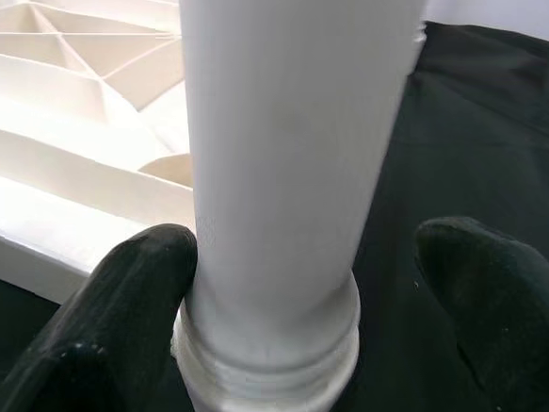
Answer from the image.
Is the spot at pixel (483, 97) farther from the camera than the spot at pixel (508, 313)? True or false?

true

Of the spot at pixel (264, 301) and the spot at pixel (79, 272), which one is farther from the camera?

the spot at pixel (79, 272)

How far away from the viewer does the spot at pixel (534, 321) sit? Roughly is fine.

about 0.06 m

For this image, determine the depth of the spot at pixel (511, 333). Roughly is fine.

about 0.07 m

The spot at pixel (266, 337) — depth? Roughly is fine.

about 0.08 m

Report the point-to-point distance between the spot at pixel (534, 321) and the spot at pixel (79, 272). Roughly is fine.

about 0.11 m

